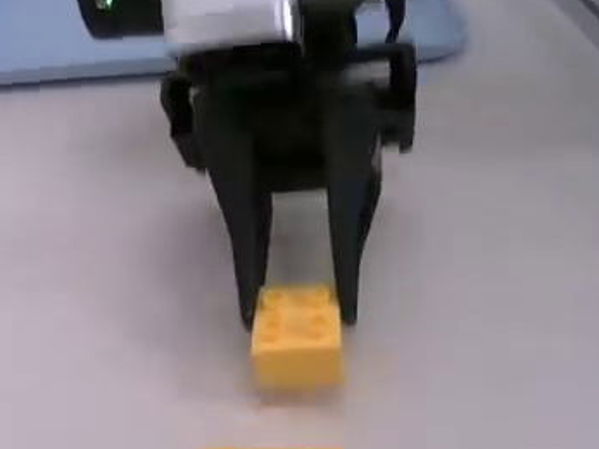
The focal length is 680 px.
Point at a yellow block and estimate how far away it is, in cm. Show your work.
Location: (296, 332)
Edge pixels: (293, 286), (298, 388)
Apparent span = √((298 − 293)² + (388 − 286)²) = 102 px
Actual span ≈ 3.8 cm
Distance from the camera = focal length × actual span ÷ apparent span = 680 × 3.8 ÷ 102 = 25.3 cm
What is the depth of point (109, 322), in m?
0.300
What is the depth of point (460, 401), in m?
0.256
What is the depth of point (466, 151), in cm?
38.0
